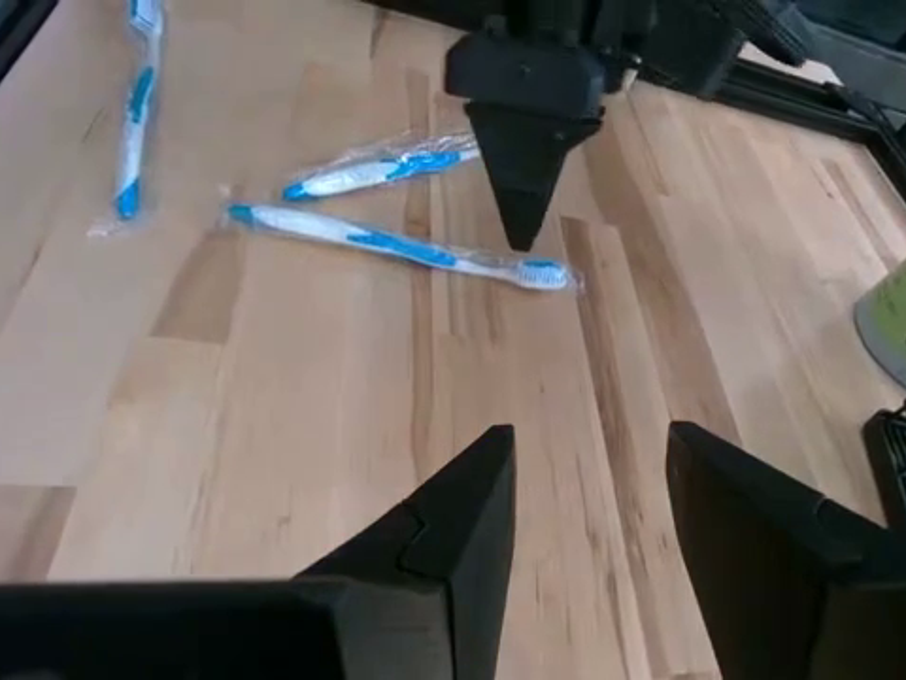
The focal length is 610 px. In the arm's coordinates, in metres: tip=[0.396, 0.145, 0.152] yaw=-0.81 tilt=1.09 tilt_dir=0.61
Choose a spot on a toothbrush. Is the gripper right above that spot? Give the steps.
Toothbrush: at (533, 272)
Where the gripper would land: (451, 662)
Error right in the picture ≈ 0.023 m
Error up in the picture ≈ 0.204 m
Picture right, in the arm's axes = (cos(yaw), sin(yaw)) = (cos(-0.81), sin(-0.81)) = (0.689, -0.724)
Picture up, in the arm's axes = (-sin(yaw), cos(yaw)) = (0.724, 0.689)
Move = error right × picture right + error up × picture up = 0.023 × (0.689, -0.724) + 0.204 × (0.724, 0.689) = (0.164, 0.124) m
New position = tip + move = (0.396, 0.145) + (0.164, 0.124) = (0.560, 0.269) m
Distance to move = √(0.164² + 0.124²) = 0.206 m
Lined up (within 0.02 m)? 0.206 ≥ 0.02, so no
